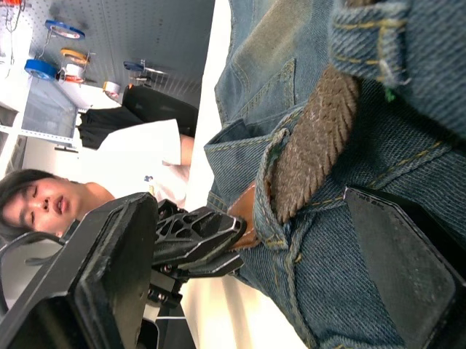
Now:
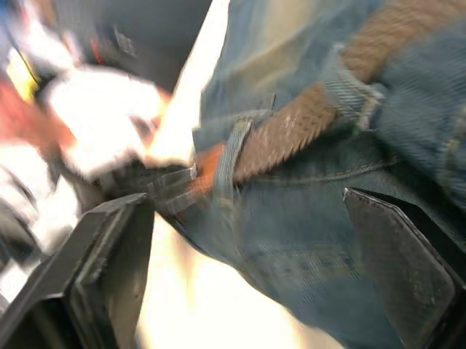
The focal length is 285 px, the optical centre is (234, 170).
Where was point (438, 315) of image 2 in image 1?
on the gripper
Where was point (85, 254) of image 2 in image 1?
on the gripper
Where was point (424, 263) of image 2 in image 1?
on the gripper
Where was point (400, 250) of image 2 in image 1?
on the gripper
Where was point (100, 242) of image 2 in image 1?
on the gripper
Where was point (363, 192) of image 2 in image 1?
on the gripper
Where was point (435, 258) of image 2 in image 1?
on the gripper
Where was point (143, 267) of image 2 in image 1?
on the gripper
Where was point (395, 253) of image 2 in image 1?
on the gripper
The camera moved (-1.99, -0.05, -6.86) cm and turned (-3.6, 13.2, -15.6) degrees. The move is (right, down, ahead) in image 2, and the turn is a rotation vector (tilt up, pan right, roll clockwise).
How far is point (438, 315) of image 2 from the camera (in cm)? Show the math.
Same point in image 1: it moves with the camera, so can't triangulate
Estimated depth ≈ 5.9 cm
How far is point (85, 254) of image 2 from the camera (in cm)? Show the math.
Same point in image 1: it moves with the camera, so can't triangulate
Estimated depth ≈ 6.3 cm
